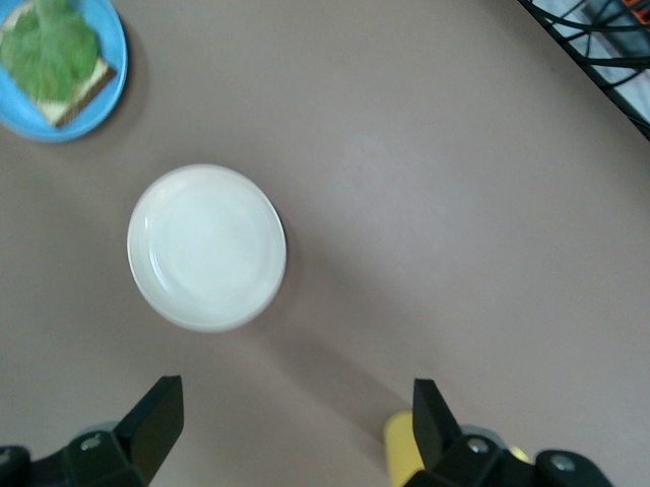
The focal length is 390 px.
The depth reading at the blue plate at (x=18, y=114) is 19 inches.
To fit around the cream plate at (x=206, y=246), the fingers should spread 8 inches.
